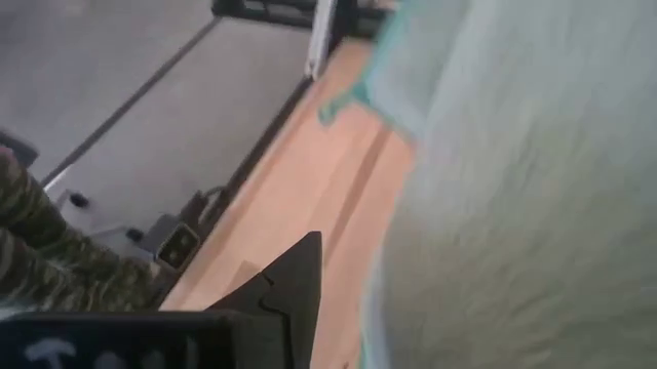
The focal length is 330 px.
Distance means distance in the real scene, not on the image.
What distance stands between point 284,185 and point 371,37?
308mm

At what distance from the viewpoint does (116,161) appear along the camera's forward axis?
1.630 metres

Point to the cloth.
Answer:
(514, 185)

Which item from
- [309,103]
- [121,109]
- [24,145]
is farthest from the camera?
[121,109]

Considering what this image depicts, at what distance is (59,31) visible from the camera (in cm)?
242.9

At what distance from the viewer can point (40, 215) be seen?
0.807 m

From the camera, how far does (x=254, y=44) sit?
6.722ft

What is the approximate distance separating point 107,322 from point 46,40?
3.274 meters

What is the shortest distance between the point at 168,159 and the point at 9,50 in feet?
6.189

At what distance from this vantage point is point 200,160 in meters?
1.572

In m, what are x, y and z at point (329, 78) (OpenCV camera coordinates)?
(-0.001, -0.168, 0.513)

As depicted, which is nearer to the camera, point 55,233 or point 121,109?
point 55,233

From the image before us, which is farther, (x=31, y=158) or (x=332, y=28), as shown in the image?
(x=31, y=158)

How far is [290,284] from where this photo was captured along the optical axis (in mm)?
69

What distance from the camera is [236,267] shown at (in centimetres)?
35.9

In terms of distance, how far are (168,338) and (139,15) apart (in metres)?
3.040

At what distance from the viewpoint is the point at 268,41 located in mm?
2044

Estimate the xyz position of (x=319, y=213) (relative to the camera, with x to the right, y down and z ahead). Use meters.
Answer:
(-0.012, 0.031, 0.383)
